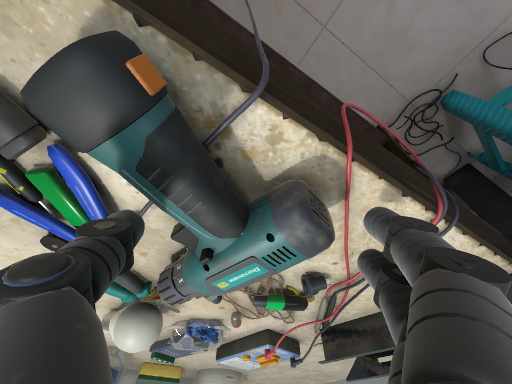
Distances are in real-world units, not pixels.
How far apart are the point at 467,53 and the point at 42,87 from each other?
976 millimetres

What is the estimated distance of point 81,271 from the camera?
8.1 centimetres

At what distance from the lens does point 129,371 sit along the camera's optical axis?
595mm

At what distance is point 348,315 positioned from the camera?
13.75 inches

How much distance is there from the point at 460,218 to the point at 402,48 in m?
0.593

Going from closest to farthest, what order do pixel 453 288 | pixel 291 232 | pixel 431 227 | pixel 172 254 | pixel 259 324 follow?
pixel 453 288, pixel 431 227, pixel 291 232, pixel 172 254, pixel 259 324

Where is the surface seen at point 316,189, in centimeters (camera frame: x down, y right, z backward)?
(-0.2, 5.0, -18.9)

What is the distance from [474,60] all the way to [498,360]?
971 millimetres

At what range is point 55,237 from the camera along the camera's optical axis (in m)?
0.216

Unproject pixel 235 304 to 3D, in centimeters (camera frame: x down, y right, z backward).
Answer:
(15.5, -2.8, -31.5)

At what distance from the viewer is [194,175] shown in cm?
13.1

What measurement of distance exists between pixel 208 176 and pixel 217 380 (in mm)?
614

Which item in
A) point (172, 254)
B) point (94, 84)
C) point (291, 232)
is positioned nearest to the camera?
point (94, 84)

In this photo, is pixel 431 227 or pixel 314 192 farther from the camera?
pixel 314 192

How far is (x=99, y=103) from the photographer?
9.6 centimetres

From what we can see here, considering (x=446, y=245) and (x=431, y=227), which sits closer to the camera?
(x=446, y=245)

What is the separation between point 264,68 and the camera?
147mm

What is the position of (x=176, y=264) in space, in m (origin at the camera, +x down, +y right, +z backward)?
(0.069, -0.076, -0.219)

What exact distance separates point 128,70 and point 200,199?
0.073 m

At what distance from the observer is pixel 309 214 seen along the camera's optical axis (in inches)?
5.71

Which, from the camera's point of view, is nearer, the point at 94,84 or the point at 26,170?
the point at 94,84

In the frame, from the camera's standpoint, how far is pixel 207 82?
13.6 centimetres

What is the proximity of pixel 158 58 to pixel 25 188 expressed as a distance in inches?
6.11
